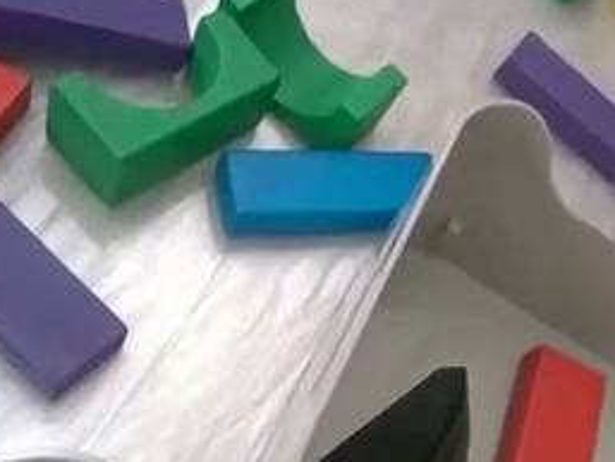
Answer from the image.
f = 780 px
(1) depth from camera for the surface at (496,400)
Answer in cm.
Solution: ~26.0 centimeters
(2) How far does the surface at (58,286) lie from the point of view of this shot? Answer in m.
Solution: ~0.221 meters
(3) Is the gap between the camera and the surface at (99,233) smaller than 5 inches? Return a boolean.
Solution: False
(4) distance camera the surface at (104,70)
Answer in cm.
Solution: ~26.7 centimeters
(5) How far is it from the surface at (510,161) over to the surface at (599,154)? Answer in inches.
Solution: ~4.4 inches
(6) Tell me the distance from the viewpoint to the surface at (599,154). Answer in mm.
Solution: ~319 millimeters
